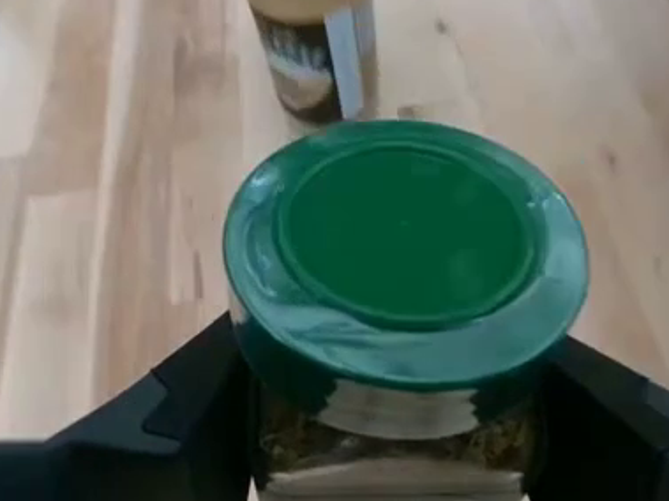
I'm curious how wide the lid at [406, 242] is. Report lengths in inches.
1.6 inches
